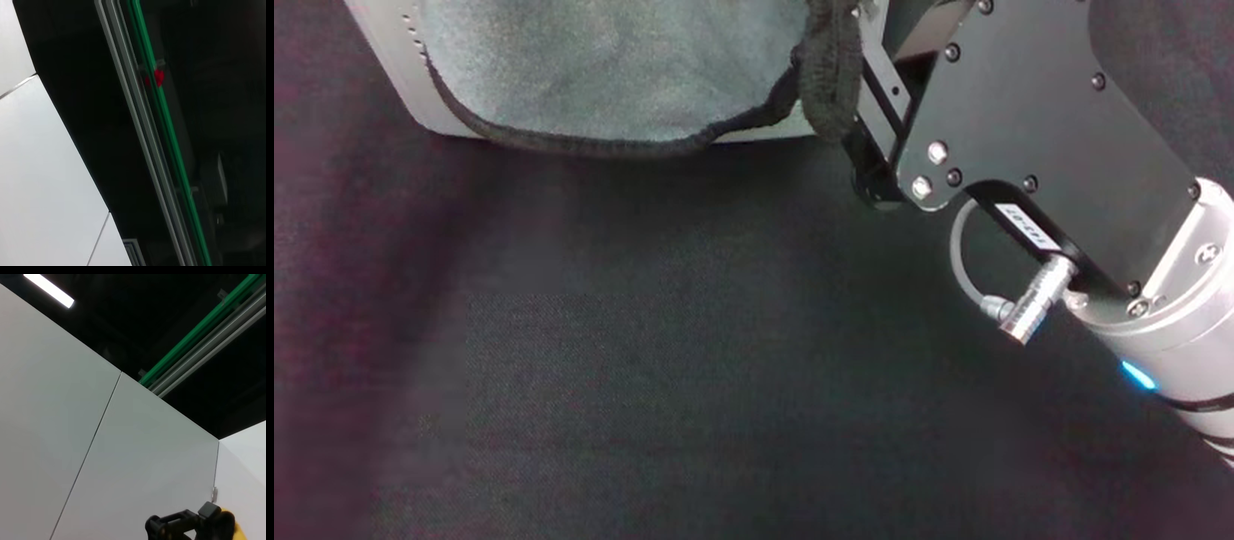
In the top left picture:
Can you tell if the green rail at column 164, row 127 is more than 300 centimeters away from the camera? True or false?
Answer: false
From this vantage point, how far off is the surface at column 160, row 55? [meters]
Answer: 2.272 meters
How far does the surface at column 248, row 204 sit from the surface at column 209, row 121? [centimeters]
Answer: 76.8 centimeters
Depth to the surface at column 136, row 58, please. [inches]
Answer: 80.0 inches
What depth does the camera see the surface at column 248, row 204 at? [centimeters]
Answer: 263.8 centimeters
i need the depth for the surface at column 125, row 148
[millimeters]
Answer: 2369 millimeters
